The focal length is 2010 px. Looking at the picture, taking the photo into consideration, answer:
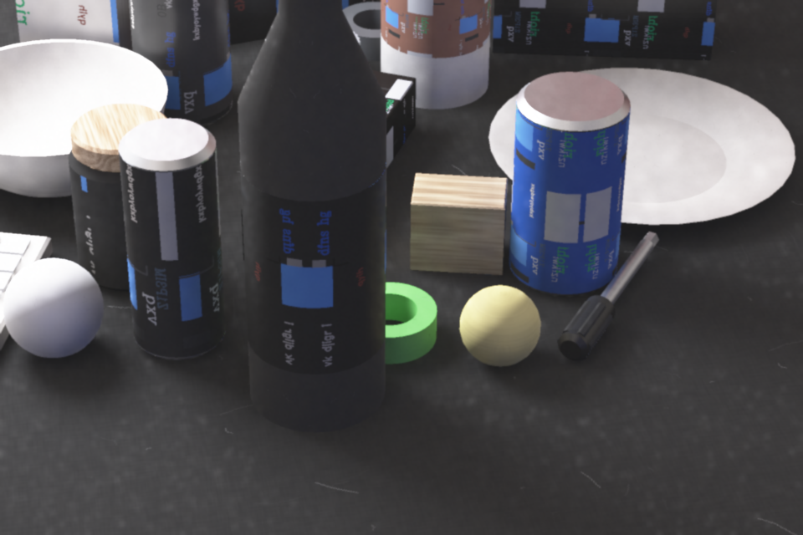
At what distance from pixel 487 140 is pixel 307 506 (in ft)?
1.28

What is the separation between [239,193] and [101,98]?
13.0 centimetres

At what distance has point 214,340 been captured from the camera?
45.50 inches

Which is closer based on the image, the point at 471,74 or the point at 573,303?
the point at 573,303

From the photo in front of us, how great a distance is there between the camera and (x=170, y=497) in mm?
1056

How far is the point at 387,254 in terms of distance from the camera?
49.07 inches

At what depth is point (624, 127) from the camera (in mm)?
1158

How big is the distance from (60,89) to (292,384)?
373 millimetres

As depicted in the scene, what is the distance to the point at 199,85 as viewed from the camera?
1.35 meters

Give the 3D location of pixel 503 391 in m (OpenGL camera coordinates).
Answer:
(0.058, -0.070, -1.133)

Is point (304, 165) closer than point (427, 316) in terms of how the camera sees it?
Yes

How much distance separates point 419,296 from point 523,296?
7.0 cm

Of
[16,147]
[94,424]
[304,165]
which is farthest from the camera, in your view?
[16,147]

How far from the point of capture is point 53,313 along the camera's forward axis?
111.9cm

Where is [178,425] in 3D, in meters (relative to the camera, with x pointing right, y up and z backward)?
(-0.122, -0.087, -1.106)

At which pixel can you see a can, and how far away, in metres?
[568,183], 1.160 metres

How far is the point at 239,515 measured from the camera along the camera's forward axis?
1.04 meters

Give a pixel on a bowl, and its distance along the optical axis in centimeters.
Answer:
(56, 99), 136.1 centimeters

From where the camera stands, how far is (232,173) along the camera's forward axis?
1324 mm
